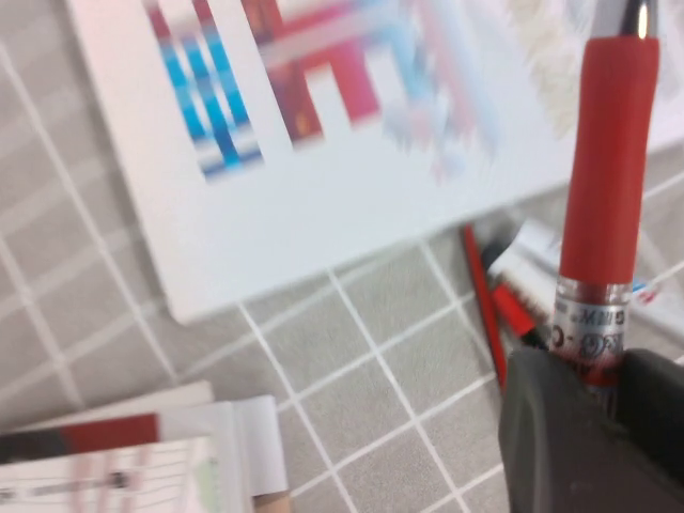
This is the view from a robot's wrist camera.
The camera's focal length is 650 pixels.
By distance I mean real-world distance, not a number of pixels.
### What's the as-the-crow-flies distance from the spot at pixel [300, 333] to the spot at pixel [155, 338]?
75 millimeters

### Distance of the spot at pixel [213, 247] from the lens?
328 millimeters

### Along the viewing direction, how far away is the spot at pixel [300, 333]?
329 millimeters

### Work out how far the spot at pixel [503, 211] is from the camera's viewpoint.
323 millimeters

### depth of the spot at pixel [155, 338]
332 millimeters

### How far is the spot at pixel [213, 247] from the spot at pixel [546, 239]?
165 millimeters

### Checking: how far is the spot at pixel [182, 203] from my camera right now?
330 millimeters

